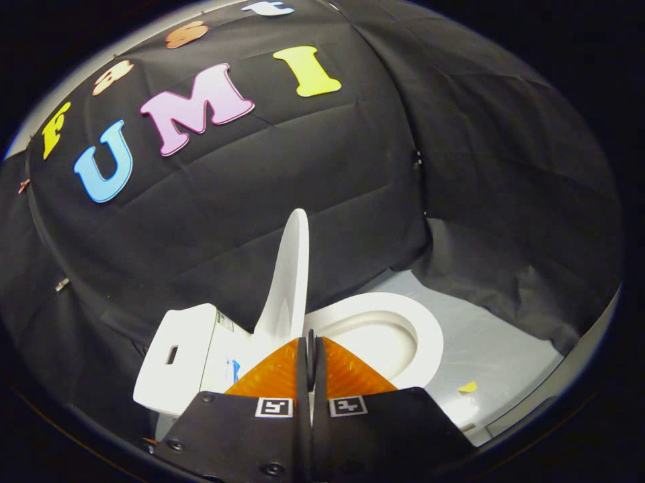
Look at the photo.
What is the distance between the camera and the point at (224, 259)? Measure in inches. No need to be exact.
Answer: 33 inches.
what depth is the boxy white tank at (177, 365) at
Measure in inches. No need to be exact.
Answer: 12 inches.
Estimate how far the boxy white tank at (177, 365) lies from the point at (254, 382) in the physical scene. Measure in inches. No need to be exact.
Answer: 17 inches.
how far away is the point at (334, 208) from the point at (167, 345)
Measure in inches. No need to be exact.
Answer: 32 inches.
Could you check if the point at (167, 345) is closer to the camera than 31 inches?
Answer: Yep.
Based on this photo, what's the distance between the point at (466, 197) and the point at (356, 141)? Measure in inches. No need to be exact.
Answer: 20 inches.
What's the depth of the point at (356, 141) in this frame? Measure in inches. No need to be exact.
Answer: 29 inches.
distance from camera to the point at (466, 197)? Measure in inches. No need to be exact.
Answer: 28 inches.
